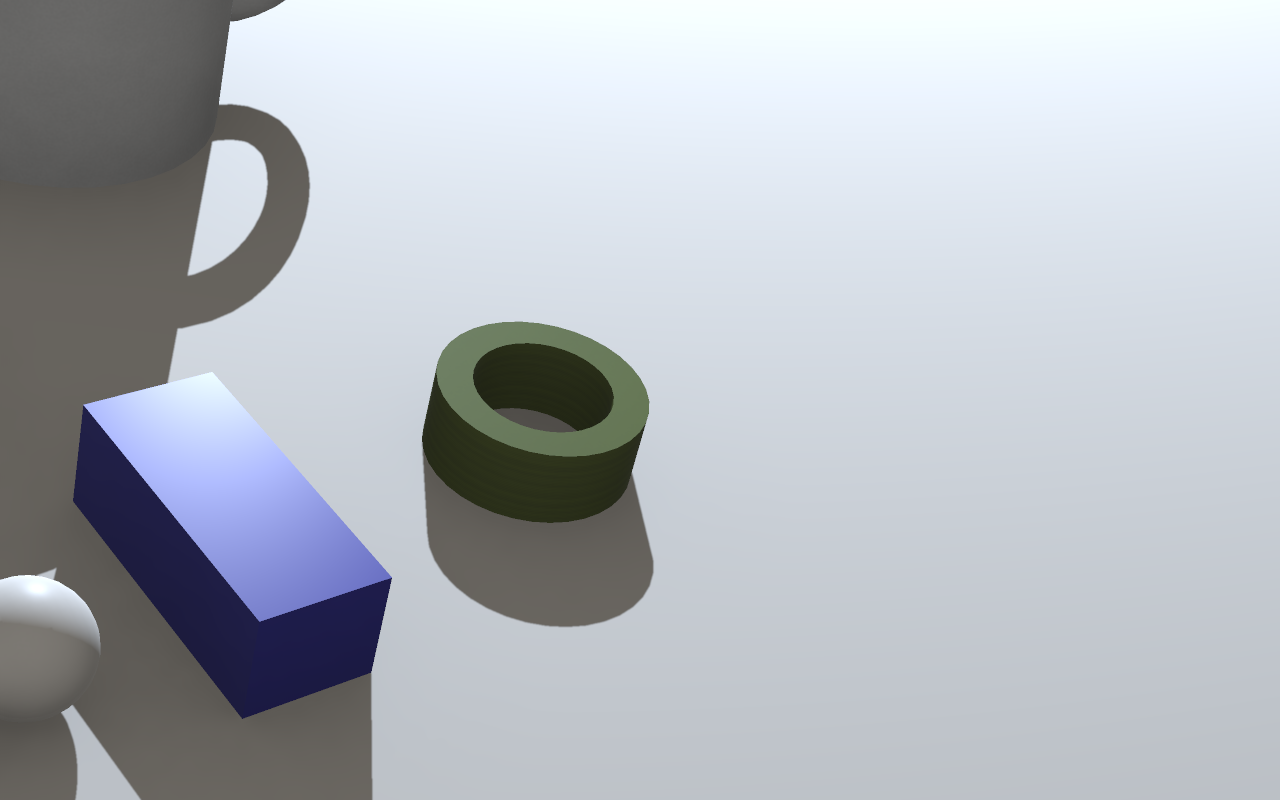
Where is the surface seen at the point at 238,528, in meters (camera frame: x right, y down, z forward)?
(-0.077, 0.025, 0.452)

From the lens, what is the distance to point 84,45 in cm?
55.2

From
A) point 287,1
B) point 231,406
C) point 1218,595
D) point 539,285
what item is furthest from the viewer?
point 287,1

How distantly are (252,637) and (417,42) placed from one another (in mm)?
276

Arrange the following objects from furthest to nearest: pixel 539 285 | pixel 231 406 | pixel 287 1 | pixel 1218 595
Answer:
pixel 287 1 > pixel 539 285 > pixel 1218 595 > pixel 231 406

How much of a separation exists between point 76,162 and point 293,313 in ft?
0.225

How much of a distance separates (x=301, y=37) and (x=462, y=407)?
19.0 cm

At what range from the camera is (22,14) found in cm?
54.4

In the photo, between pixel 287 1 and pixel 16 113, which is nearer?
pixel 16 113

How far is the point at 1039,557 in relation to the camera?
1.790 ft

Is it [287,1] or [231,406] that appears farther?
[287,1]

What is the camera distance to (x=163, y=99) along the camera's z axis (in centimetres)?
57.4

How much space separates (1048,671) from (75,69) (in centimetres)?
26.5

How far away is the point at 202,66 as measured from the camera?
1.907ft

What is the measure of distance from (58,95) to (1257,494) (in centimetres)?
30.9

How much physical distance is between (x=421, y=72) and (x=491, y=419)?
0.180 metres

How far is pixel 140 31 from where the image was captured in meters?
0.556

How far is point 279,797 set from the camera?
0.435 meters

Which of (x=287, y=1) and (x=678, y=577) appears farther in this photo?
(x=287, y=1)

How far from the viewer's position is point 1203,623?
1.771ft

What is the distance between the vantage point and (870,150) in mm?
681

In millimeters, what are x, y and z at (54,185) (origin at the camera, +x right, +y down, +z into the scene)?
(-143, -52, 574)

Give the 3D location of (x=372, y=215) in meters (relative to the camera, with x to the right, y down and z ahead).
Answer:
(-0.068, -0.047, 0.596)
